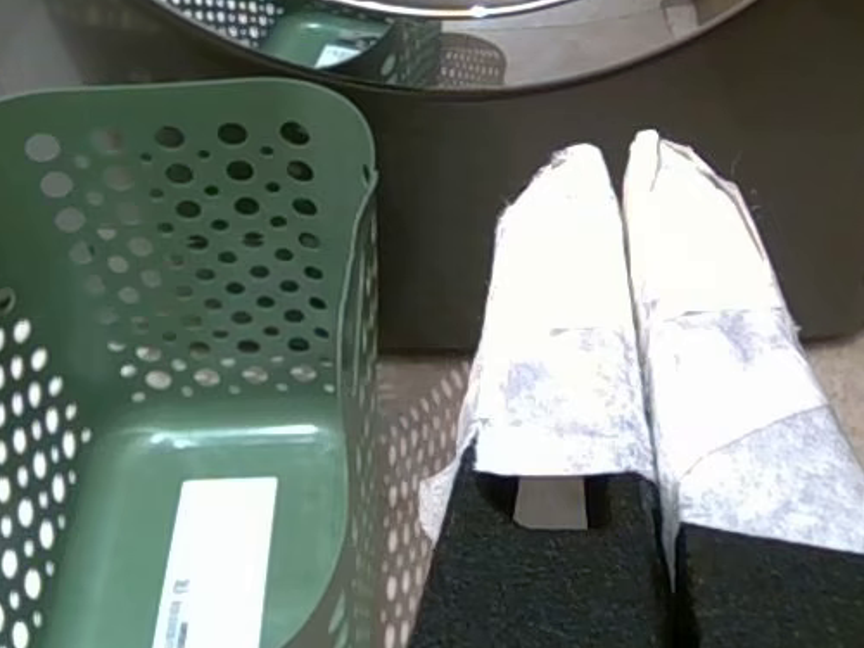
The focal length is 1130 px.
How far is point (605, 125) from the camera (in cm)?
73.3
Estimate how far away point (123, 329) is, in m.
0.79
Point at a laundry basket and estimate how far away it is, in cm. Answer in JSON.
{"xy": [33, 597], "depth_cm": 72.2}
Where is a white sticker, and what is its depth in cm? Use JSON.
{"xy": [225, 507], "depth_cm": 81.3}
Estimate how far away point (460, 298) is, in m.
0.87
